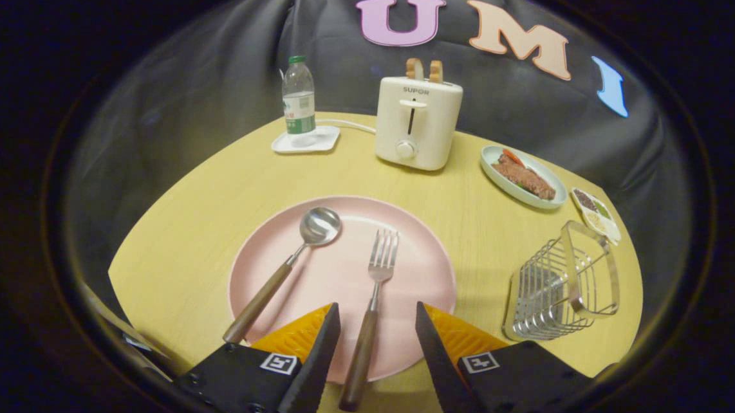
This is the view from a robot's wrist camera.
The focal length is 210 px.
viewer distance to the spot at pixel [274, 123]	61.8 cm
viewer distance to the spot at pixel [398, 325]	15.8 cm
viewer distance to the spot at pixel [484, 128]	57.4 cm
